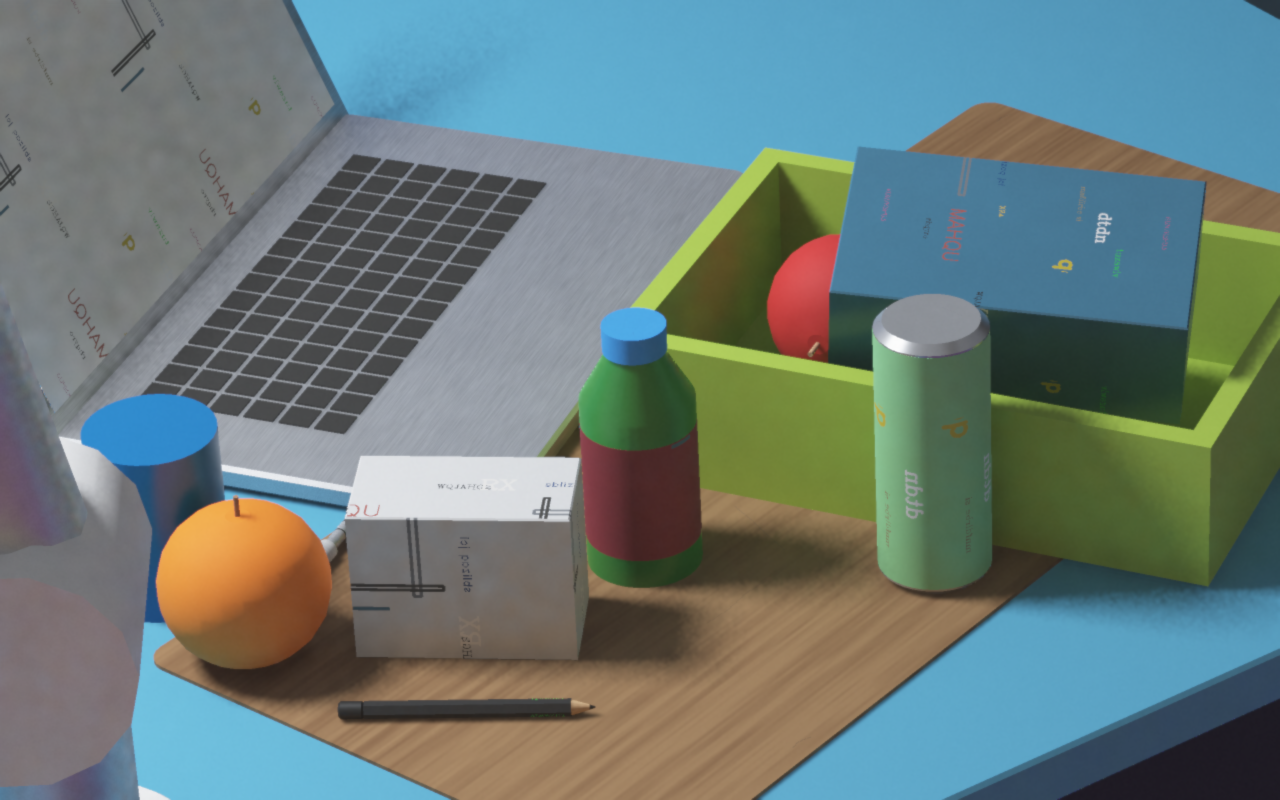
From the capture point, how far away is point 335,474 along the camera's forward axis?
2418 millimetres

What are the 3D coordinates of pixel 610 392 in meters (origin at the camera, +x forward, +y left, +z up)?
(2.301, 0.013, 0.003)

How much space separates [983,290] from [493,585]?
270 mm

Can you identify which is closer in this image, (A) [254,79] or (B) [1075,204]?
(B) [1075,204]

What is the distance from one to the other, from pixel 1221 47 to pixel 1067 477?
1.744 ft

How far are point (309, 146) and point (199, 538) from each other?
1.557 feet

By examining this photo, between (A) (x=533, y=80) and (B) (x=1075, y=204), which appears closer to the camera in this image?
(B) (x=1075, y=204)

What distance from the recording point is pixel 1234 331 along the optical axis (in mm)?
2475

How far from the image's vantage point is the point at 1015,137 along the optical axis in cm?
270.4

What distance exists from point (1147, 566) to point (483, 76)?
62.0 centimetres

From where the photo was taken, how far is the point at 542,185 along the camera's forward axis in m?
2.65

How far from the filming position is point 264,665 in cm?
228.5

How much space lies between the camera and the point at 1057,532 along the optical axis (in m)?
2.34

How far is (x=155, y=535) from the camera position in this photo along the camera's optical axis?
2315mm

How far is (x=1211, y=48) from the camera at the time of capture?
2.79 meters

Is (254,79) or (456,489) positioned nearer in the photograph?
(456,489)

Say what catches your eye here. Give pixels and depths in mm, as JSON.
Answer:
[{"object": "box", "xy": [468, 557], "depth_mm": 2269}, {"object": "pencil", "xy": [461, 708], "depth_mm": 2254}]

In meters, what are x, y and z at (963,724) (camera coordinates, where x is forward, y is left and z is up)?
(2.241, -0.144, -0.144)
